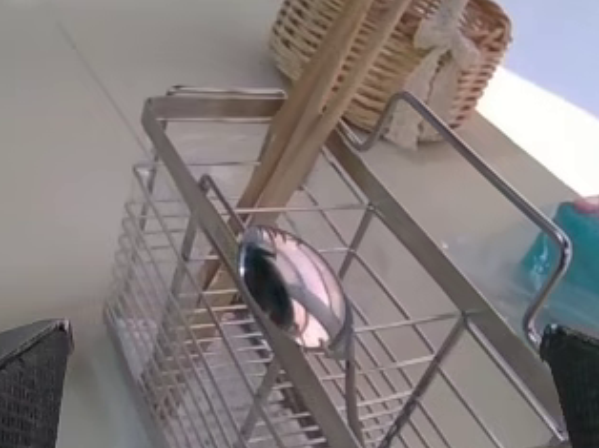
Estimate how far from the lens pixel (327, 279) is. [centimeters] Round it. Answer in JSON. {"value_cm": 26}
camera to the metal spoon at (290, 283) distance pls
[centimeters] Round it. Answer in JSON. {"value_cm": 25}
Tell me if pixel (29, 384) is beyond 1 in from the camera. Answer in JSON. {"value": true}
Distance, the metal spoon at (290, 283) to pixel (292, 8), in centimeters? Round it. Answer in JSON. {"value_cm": 47}
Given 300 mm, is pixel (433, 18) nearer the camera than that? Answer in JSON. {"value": false}
